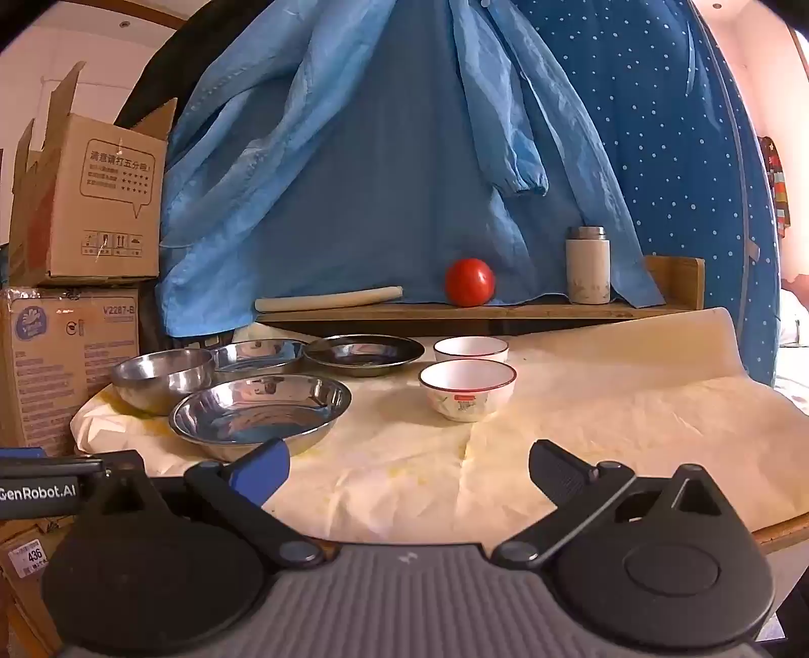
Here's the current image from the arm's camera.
the white flask located at column 588, row 265 → the rolling pin located at column 329, row 298 length (m): 0.37
the tomato located at column 469, row 282 aperture needed (m): 0.07
range the wide steel plate located at column 261, row 410 to the deep steel bowl located at column 162, row 377 (m): 0.12
point-to-point distance the tomato located at column 469, row 282–the low wooden shelf located at column 481, row 309 (m): 0.04
